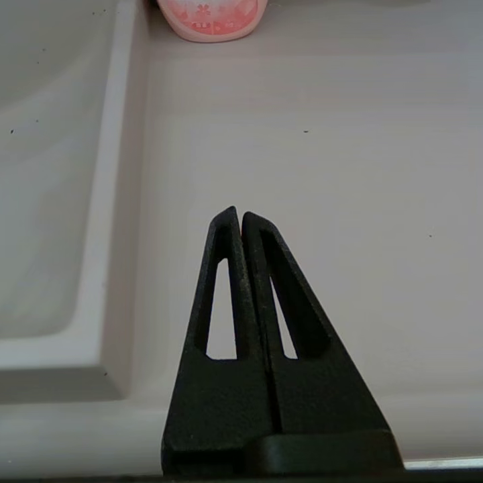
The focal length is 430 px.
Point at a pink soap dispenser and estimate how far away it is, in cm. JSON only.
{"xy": [208, 21], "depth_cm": 38.9}
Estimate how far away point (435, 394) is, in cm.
24.4
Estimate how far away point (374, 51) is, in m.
0.40
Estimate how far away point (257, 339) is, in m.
0.09
